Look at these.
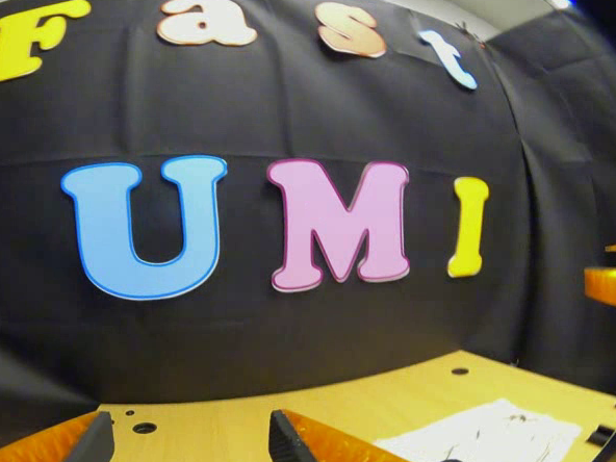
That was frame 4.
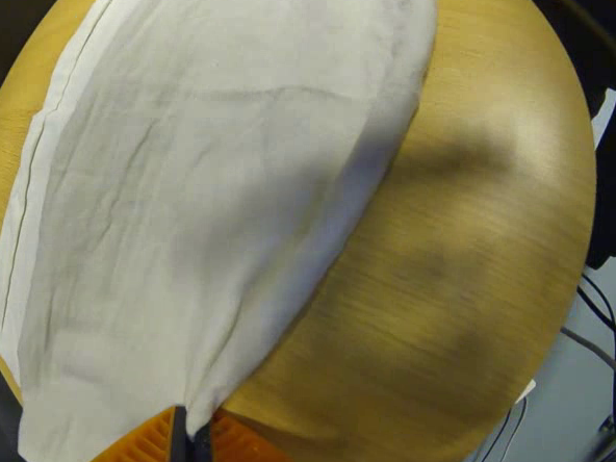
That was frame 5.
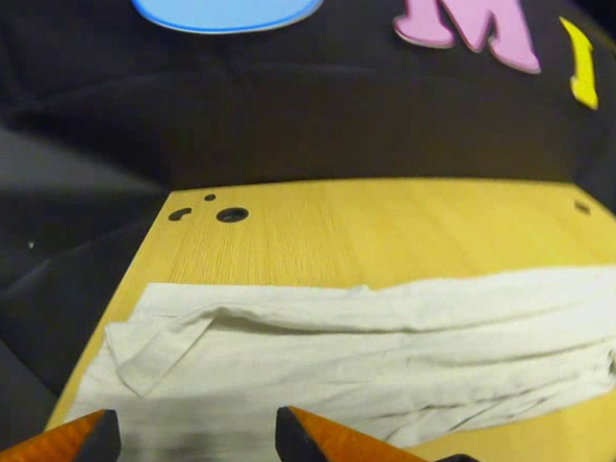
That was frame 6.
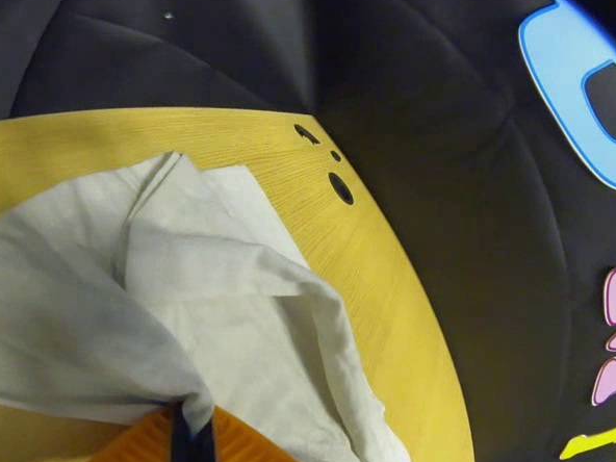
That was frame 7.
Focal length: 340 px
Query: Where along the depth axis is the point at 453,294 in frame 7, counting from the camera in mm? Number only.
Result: 584
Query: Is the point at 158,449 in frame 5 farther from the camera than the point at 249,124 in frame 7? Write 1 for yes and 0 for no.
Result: 0
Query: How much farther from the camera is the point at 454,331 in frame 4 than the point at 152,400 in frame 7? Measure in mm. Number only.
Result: 881
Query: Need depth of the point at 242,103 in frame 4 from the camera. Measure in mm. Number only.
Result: 694
